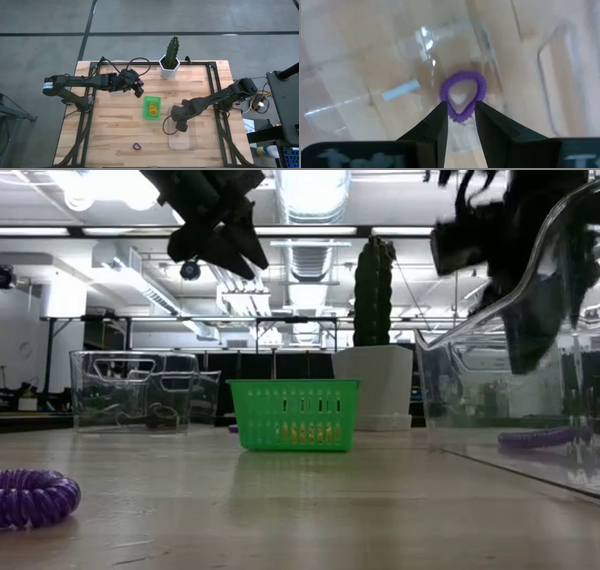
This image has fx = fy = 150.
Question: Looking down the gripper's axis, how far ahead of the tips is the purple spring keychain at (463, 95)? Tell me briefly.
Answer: I'd say 6.0 cm.

